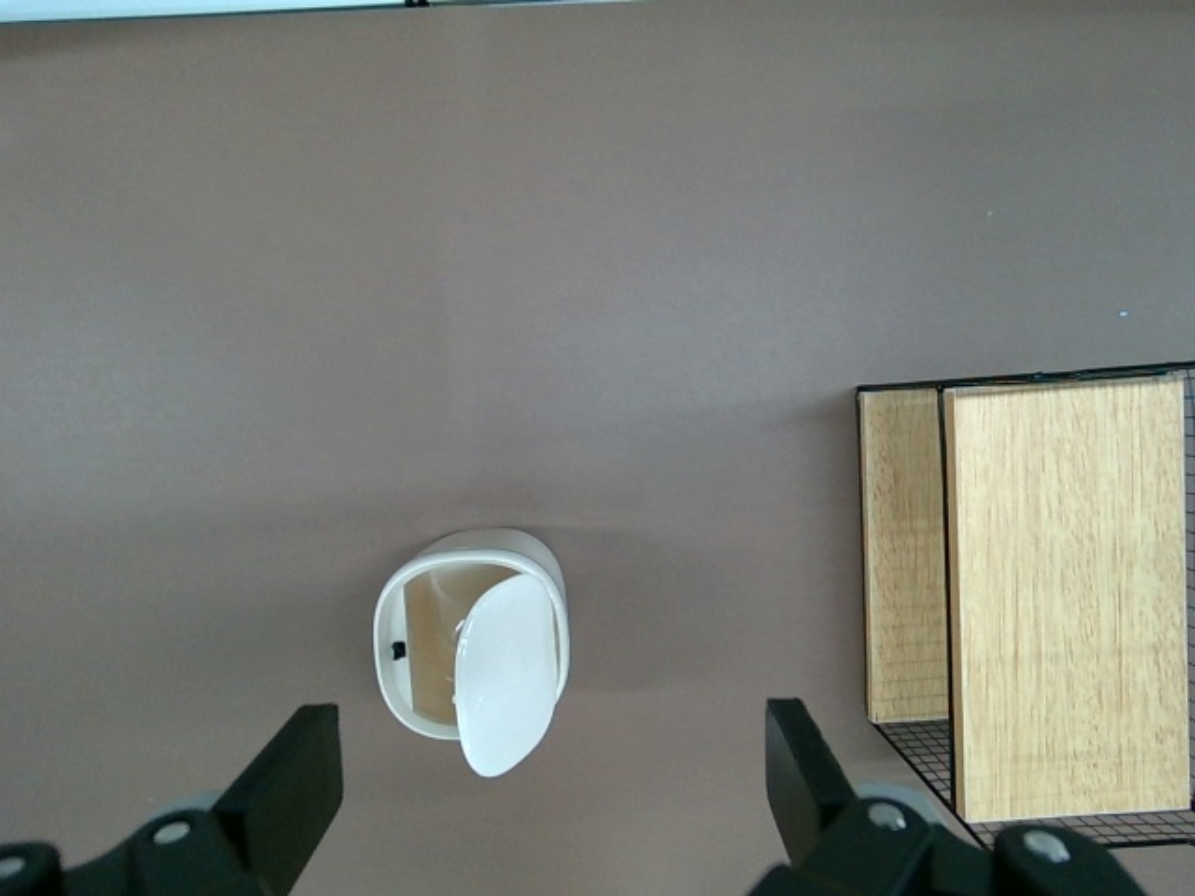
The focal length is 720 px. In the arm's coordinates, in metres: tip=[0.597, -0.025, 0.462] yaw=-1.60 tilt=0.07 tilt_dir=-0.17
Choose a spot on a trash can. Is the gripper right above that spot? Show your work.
Trash can: at (426, 644)
Going straight down, the gripper lands at: (592, 481)
Offset right in the image ≈ -0.116 m
Offset up in the image ≈ -0.100 m
Image right, in the arm's axes = (cos(yaw), sin(yaw)) = (cos(-1.60), sin(-1.60)) = (-0.029, -1.000)
Image up, in the arm's axes = (-sin(yaw), cos(yaw)) = (1.000, -0.029)
Move = offset right × image right + offset up × image up = -0.116 × (-0.029, -1.000) + (-0.100) × (1.000, -0.029) = (-0.097, 0.119) m
New position = tip + move = (0.597, -0.025) + (-0.097, 0.119) = (0.500, 0.094) m
Length of the move = √((-0.097)² + 0.119²) = 0.154 m
Lined up (within 0.02 m)? 0.154 ≥ 0.02, so no
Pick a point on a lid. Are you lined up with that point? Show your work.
Lid: at (508, 676)
Going straight down, the gripper lands at: (592, 481)
Offset right in the image ≈ -0.055 m
Offset up in the image ≈ -0.113 m
Image right, in the arm's axes = (cos(yaw), sin(yaw)) = (cos(-1.60), sin(-1.60)) = (-0.029, -1.000)
Image up, in the arm's axes = (-sin(yaw), cos(yaw)) = (1.000, -0.029)
Move = offset right × image right + offset up × image up = -0.055 × (-0.029, -1.000) + (-0.113) × (1.000, -0.029) = (-0.111, 0.058) m
New position = tip + move = (0.597, -0.025) + (-0.111, 0.058) = (0.486, 0.033) m
Length of the move = √((-0.111)² + 0.058²) = 0.125 m
Lined up (within 0.02 m)? 0.125 ≥ 0.02, so no
